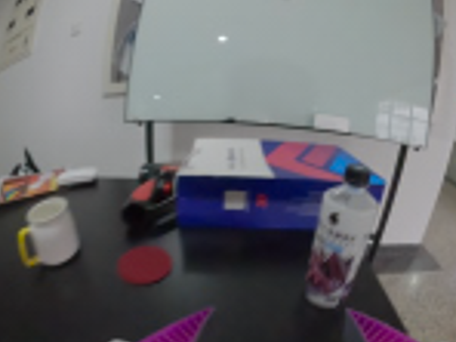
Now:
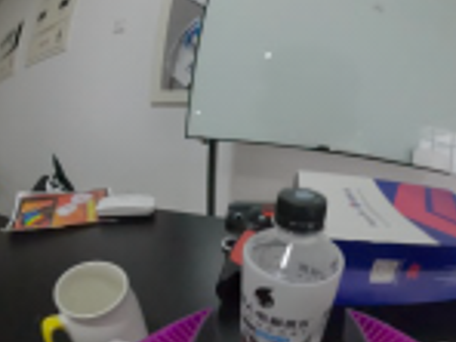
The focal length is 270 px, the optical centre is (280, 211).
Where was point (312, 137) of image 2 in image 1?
[227, 111]
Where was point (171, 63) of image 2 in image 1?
[118, 58]
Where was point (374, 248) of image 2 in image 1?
[221, 181]
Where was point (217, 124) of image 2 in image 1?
[151, 108]
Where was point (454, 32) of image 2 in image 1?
[363, 8]
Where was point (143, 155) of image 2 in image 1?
[97, 141]
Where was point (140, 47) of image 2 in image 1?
[92, 47]
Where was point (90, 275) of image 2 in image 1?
[48, 207]
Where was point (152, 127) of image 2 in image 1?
[104, 116]
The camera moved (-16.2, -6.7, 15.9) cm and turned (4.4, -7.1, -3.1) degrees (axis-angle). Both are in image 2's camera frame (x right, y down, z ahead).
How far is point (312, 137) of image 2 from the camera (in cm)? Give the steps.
In image 1: (227, 111)
Lens distortion: too large to triangulate
Depth: about 76.9 cm
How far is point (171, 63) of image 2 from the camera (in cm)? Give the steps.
In image 1: (118, 58)
Lens distortion: too large to triangulate
Depth: about 103.9 cm
